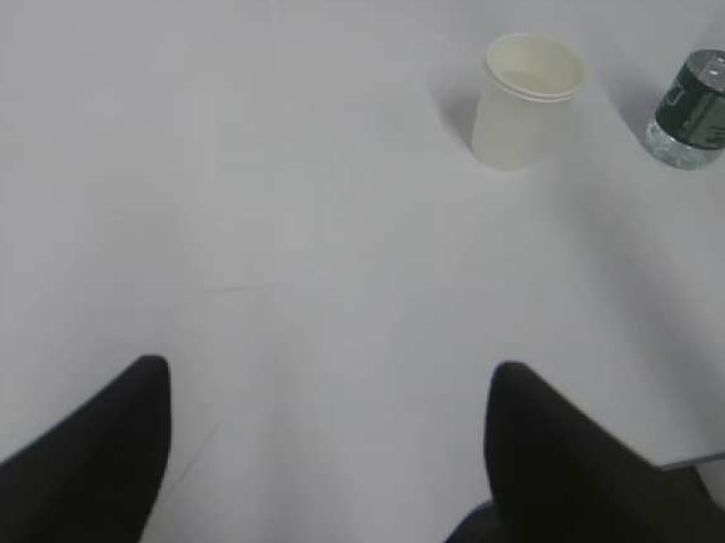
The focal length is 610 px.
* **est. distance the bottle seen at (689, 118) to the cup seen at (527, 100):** 144 mm.
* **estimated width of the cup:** 59 mm.
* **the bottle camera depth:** 471 mm.
